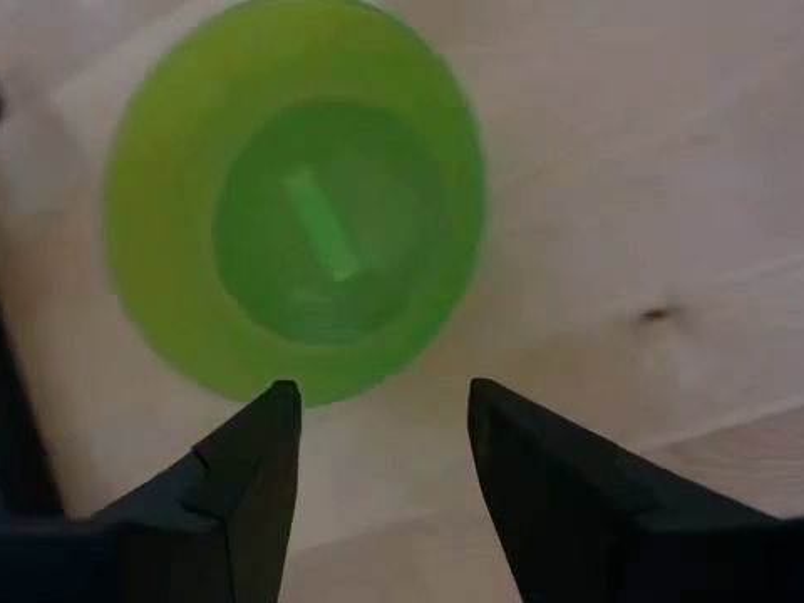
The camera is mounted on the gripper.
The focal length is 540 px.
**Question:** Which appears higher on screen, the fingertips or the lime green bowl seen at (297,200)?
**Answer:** the lime green bowl seen at (297,200)

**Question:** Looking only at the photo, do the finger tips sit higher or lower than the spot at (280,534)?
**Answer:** higher

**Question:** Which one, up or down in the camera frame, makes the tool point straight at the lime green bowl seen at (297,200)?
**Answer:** up

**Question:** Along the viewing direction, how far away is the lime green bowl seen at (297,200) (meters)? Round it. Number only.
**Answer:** 0.20

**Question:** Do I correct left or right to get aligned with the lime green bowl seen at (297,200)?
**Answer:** left

